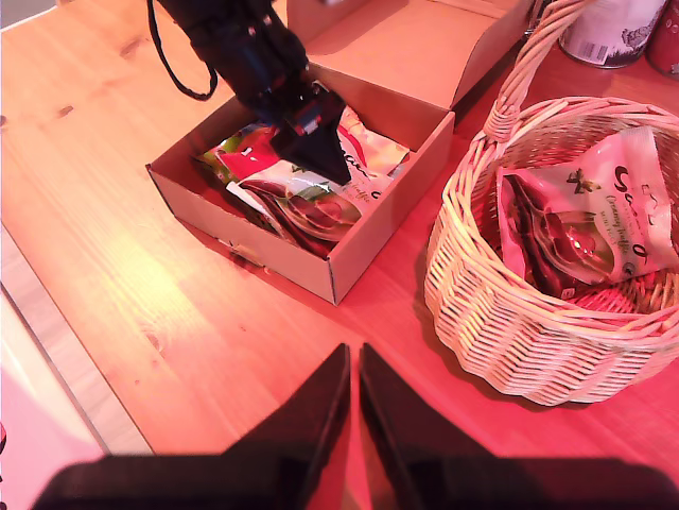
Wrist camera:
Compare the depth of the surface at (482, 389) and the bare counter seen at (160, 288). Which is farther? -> the bare counter seen at (160, 288)
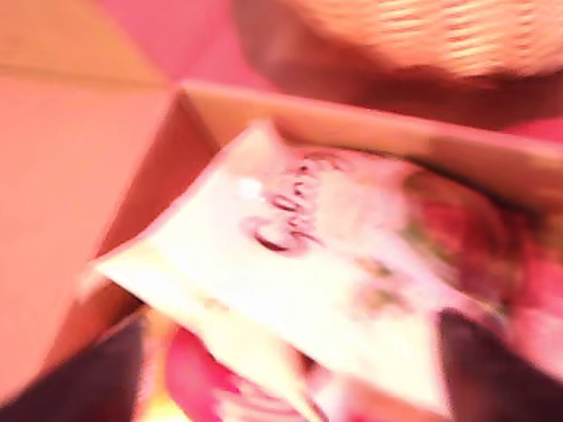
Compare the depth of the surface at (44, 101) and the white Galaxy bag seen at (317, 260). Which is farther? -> the surface at (44, 101)
